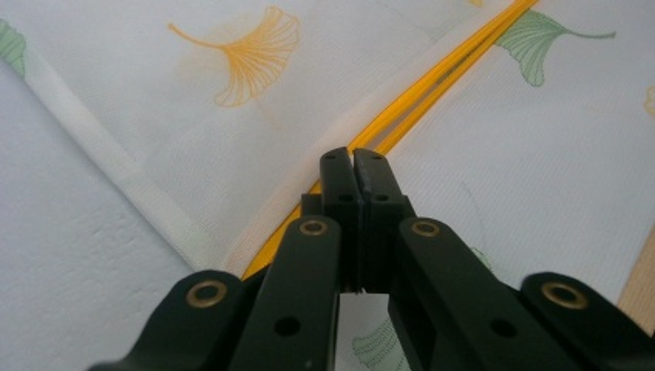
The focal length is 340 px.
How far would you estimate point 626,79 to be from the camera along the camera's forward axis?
0.562 ft

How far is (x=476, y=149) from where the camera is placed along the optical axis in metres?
0.15

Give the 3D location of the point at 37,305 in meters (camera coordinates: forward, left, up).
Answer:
(0.110, 0.096, -0.039)

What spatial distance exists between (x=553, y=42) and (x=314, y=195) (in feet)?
0.54

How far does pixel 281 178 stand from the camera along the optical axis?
0.438 feet

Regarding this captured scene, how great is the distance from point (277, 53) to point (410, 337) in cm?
13.0

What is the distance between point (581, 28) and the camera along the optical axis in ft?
0.59

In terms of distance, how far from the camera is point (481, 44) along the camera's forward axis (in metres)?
0.17

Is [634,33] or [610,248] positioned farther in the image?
[634,33]

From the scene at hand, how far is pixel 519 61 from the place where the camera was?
0.17 meters

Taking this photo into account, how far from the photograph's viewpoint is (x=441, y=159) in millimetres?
144

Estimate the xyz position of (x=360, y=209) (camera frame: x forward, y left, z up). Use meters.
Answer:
(0.084, -0.008, -0.006)

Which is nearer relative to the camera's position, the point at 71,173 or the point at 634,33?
the point at 71,173

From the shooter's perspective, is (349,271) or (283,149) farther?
(283,149)

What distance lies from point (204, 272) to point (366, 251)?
1.53 inches

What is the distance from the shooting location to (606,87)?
16.8cm

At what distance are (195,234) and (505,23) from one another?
0.18 metres

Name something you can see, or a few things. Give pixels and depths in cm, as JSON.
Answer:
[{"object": "folded white hem", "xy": [116, 166], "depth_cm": 12.8}, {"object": "orange zipper", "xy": [431, 85], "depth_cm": 15.7}]
